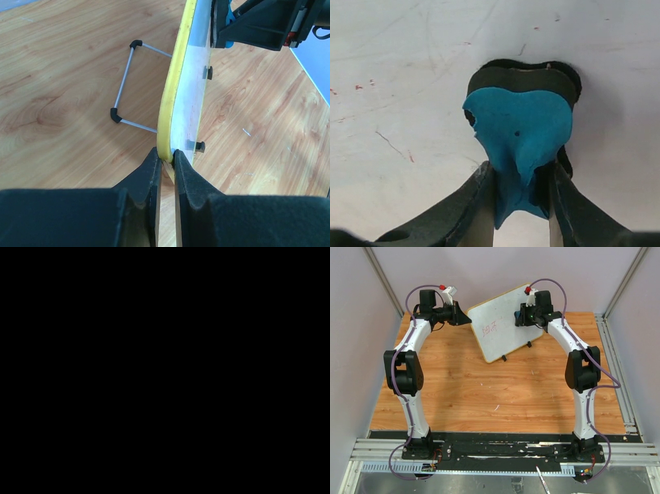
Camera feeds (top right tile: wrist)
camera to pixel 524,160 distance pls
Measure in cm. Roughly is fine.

About 12cm from the camera.

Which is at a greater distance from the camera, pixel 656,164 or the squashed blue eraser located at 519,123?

Pixel 656,164, by depth.

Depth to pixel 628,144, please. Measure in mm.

Its depth is about 142mm.

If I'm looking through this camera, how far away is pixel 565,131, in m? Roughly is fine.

Depth: 0.11m.

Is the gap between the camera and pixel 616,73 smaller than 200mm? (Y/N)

Y

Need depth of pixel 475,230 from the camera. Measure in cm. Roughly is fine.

It's roughly 9cm from the lens.

